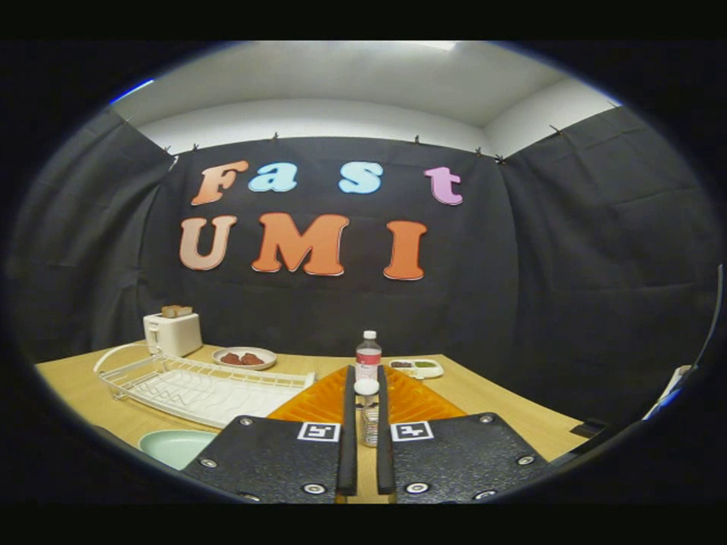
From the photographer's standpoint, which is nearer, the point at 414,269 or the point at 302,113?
the point at 414,269

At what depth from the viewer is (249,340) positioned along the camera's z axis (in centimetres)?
82.5

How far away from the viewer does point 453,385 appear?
56.6cm

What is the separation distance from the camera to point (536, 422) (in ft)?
0.996

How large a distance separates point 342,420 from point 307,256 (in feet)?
2.756

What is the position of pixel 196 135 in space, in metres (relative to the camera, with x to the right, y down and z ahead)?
(-1.125, -1.095, 1.142)

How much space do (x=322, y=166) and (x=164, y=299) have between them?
0.957 m

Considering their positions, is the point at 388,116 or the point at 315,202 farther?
the point at 388,116

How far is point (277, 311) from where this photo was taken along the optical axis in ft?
2.782

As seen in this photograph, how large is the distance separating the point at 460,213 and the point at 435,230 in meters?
0.156

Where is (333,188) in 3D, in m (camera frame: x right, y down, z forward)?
(-0.118, -0.391, 0.942)

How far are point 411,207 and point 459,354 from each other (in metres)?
0.697

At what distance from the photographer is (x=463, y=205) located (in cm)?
98.1

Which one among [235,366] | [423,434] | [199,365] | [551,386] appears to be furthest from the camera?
[551,386]

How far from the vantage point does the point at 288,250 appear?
0.882 m

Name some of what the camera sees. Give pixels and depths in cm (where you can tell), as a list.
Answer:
- plate [174, 445]
- water bottle [368, 355]
- white wire dish rack [201, 387]
- toaster [173, 331]: 54.4 cm
- orange basket [413, 397]
- small tray [416, 367]: 68.9 cm

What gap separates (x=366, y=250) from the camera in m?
0.905

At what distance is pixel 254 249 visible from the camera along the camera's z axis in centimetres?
87.6
